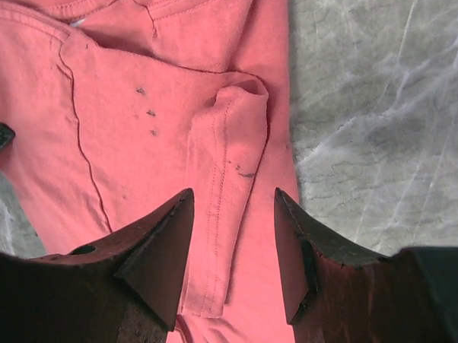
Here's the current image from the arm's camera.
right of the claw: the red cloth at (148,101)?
No.

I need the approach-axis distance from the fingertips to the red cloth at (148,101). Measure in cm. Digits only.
6.0

